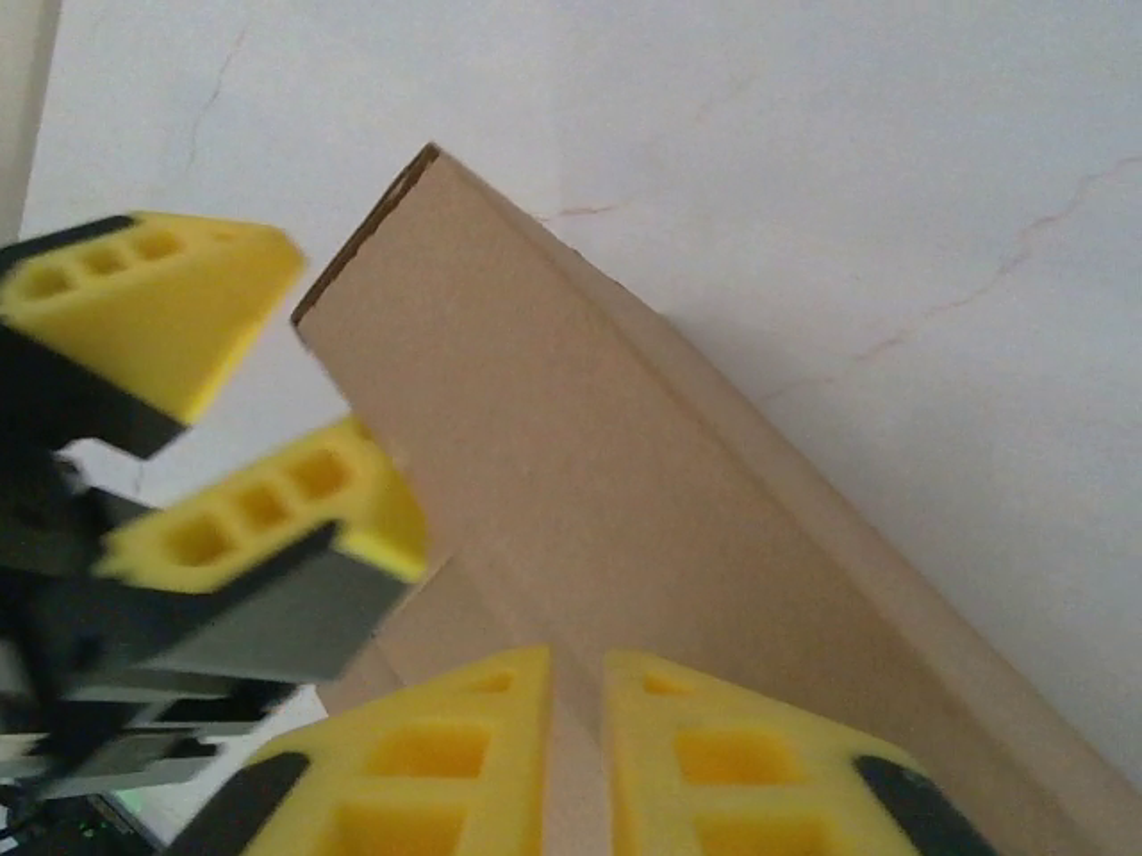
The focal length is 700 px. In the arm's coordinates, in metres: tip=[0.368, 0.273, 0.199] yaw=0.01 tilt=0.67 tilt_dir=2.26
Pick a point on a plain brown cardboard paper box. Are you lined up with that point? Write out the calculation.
Plain brown cardboard paper box: pixel (612, 500)
Going straight down, the gripper lands at: (638, 639)
Gap right in the image ≈ -0.005 m
Gap up in the image ≈ 0.023 m
Image right, in the arm's axes = (cos(yaw), sin(yaw)) = (cos(0.01), sin(0.01)) = (1.000, 0.010)
Image up, in the arm's axes = (-sin(yaw), cos(yaw)) = (-0.010, 1.000)
Move = gap right · image right + gap up · image up = -0.005 · (1.000, 0.010) + 0.023 · (-0.010, 1.000) = (-0.005, 0.023) m
Target = tip + move = (0.368, 0.273) + (-0.005, 0.023) = (0.363, 0.296) m
Distance to move = √((-0.005)² + 0.023²) = 0.024 m
Lined up (within 0.02 m)? 0.024 ≥ 0.02, so no
